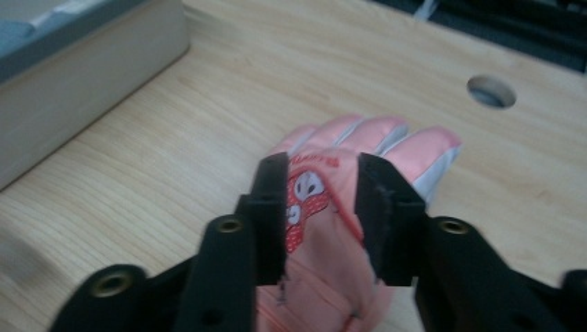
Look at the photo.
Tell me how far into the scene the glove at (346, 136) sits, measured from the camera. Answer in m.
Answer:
0.185
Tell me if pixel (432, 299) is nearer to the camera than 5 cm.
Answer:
No
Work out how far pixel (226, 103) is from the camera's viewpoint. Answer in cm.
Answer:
28.9
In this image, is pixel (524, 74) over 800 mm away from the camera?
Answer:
No
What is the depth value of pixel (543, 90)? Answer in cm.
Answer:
32.0
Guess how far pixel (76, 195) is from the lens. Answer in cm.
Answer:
23.0
